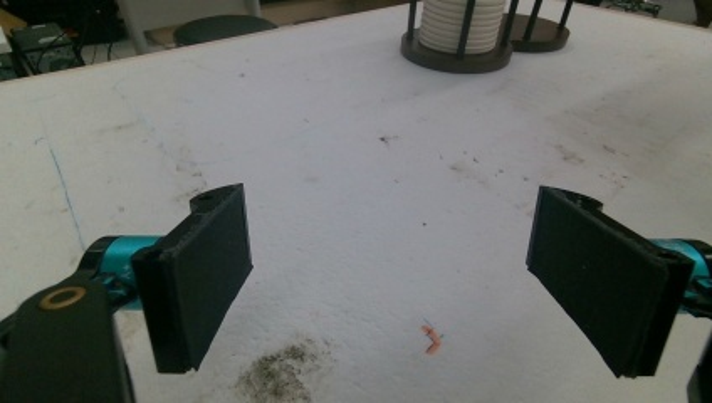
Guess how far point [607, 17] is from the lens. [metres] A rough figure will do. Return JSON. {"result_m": 0.50}
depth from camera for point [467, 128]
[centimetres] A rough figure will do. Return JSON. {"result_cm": 25}
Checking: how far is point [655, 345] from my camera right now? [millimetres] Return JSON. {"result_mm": 60}
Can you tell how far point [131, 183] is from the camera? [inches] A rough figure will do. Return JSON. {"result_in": 8}
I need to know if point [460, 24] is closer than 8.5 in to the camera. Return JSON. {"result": false}
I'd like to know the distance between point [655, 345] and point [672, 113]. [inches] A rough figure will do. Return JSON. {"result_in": 12}
